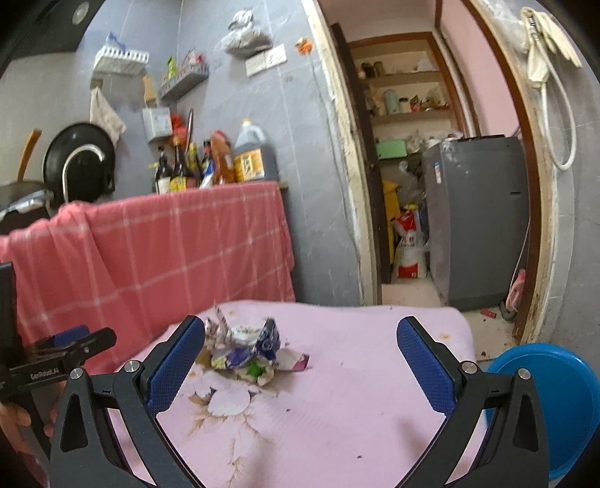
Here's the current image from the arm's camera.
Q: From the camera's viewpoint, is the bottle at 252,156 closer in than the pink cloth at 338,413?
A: No.
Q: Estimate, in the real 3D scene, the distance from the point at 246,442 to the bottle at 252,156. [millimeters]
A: 737 mm.
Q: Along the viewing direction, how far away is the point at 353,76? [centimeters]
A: 126 cm.
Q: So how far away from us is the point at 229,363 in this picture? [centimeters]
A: 23 cm.
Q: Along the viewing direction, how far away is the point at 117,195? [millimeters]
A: 660 mm.
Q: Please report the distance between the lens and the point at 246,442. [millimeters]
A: 138 mm.
